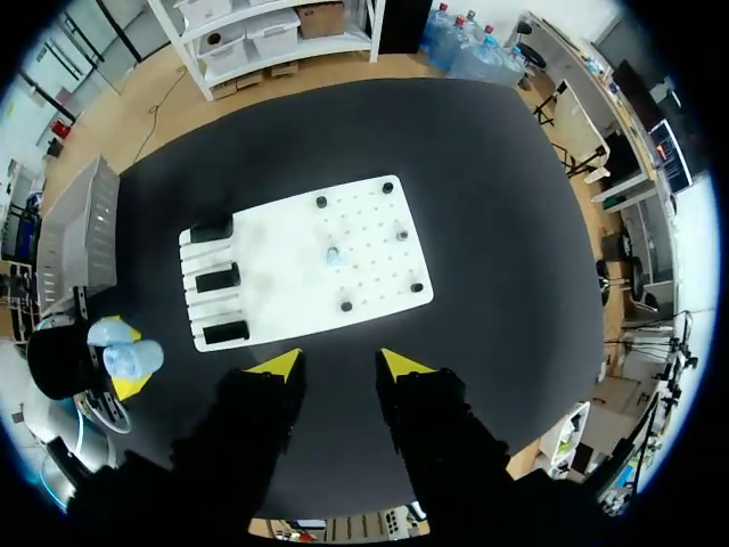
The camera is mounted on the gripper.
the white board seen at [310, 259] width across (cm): 15.8
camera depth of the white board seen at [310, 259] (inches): 10.4
